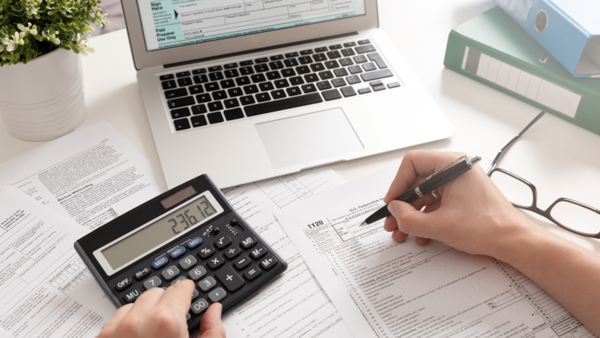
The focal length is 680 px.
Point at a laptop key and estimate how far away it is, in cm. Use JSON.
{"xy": [283, 104], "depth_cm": 72.7}
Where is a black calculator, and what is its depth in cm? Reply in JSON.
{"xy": [181, 250], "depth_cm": 57.9}
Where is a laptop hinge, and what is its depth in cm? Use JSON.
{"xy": [258, 50], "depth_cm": 78.9}
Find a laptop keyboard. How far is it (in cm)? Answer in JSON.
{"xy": [272, 83], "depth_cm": 75.1}
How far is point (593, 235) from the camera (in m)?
0.612
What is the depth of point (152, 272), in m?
0.569
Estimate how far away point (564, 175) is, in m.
0.670
